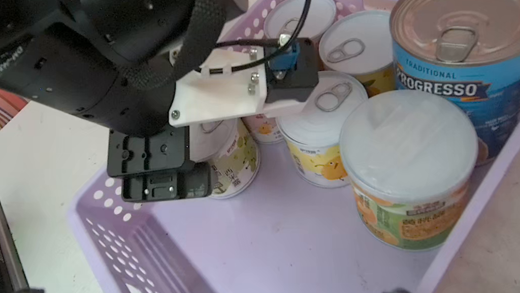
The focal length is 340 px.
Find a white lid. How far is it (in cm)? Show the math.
Position in the image: (409, 142)
Edge pixels: (406, 202), (411, 90)
Apparent size = √((411 - 406)² + (202 - 90)²) = 112 px
Physical size ≈ 7.5 cm
Distance from the camera = focal length × physical size / apparent size = 340 × 7.5 / 112 = 22.8 cm
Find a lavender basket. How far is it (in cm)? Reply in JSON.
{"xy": [242, 284], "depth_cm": 29.1}
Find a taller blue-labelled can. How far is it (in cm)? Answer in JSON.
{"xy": [473, 19], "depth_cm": 22.2}
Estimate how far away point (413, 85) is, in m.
0.239
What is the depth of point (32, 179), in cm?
50.0
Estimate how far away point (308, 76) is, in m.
0.216
